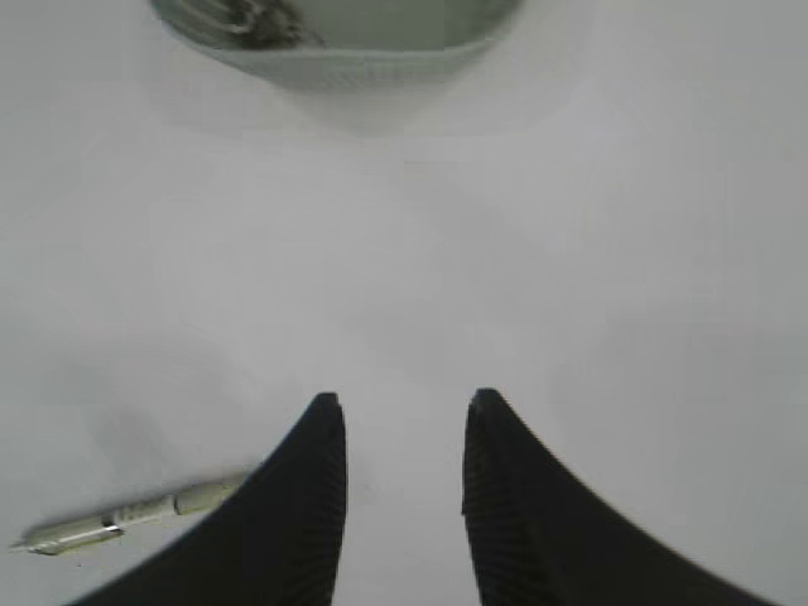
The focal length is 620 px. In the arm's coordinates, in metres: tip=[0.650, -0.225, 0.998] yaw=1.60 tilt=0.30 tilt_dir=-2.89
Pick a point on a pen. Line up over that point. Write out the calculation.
Pen: pixel (52, 539)
Going straight down, the gripper lands at: (420, 276)
Error right in the image ≈ -0.193 m
Error up in the image ≈ -0.135 m
Image right, in the arm's axes = (cos(yaw), sin(yaw)) = (cos(1.60), sin(1.60)) = (-0.029, 1.000)
Image up, in the arm's axes = (-sin(yaw), cos(yaw)) = (-1.000, -0.029)
Move = error right * image right + error up * image up = -0.193 * (-0.029, 1.000) + (-0.135) * (-1.000, -0.029) = (0.141, -0.189) m
Goal = tip + move = (0.650, -0.225) + (0.141, -0.189) = (0.791, -0.414) m
Length of the move = sqrt(0.141^2 + (-0.189)^2) = 0.236 m
Lined up before the move (within 0.02 m)? 0.236 >= 0.02, so no
